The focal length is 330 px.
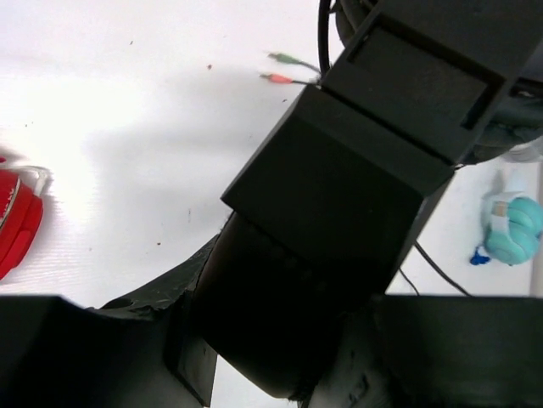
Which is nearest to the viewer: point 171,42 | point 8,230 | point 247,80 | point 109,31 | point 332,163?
point 332,163

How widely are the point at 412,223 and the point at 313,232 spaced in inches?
0.78

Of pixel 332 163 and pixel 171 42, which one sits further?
pixel 171 42

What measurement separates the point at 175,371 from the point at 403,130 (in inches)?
2.84

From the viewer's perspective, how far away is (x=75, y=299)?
35.2cm

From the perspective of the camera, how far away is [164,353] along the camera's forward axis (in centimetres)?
6.6

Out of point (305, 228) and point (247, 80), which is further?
point (247, 80)

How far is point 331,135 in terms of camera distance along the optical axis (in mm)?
69

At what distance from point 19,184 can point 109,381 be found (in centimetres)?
31.1

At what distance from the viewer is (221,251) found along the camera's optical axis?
0.083 m

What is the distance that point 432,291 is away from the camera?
0.618 meters

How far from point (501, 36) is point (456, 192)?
2.067 feet

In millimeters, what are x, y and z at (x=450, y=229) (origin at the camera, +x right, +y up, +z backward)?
(337, -43, -625)

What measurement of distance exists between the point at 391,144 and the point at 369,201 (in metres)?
0.013

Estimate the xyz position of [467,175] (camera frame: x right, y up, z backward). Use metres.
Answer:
(0.376, 0.061, -0.635)

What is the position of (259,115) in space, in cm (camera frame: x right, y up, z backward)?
(-1.6, 11.9, -43.1)

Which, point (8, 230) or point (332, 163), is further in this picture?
point (8, 230)

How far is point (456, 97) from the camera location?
71 millimetres

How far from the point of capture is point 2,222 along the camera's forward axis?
0.261 m

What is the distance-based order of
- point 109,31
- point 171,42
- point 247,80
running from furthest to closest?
point 247,80
point 171,42
point 109,31

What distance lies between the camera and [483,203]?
665 mm

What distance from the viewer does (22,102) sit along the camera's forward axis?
317mm
